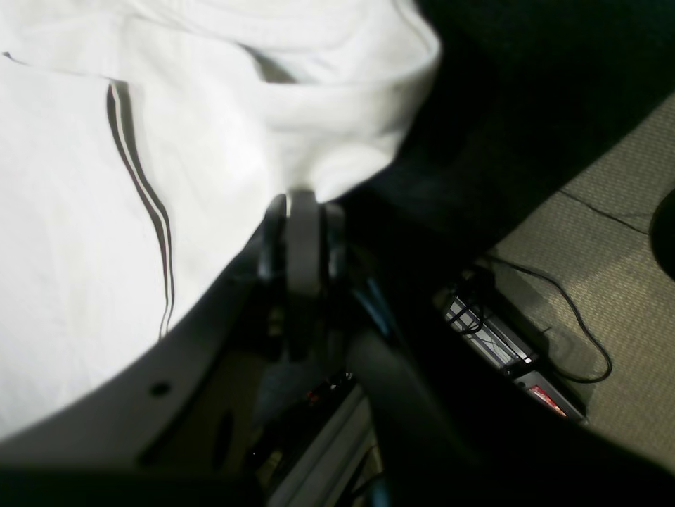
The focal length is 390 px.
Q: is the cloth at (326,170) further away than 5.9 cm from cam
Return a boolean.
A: true
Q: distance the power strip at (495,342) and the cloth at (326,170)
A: approx. 79.9 cm
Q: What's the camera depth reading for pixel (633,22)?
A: approx. 8.2 cm
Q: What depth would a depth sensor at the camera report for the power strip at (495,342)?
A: approx. 81.3 cm
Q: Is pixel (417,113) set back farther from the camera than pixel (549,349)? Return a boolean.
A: false
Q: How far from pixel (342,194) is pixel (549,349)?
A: approx. 85.0 cm
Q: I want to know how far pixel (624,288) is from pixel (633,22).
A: approx. 79.1 cm
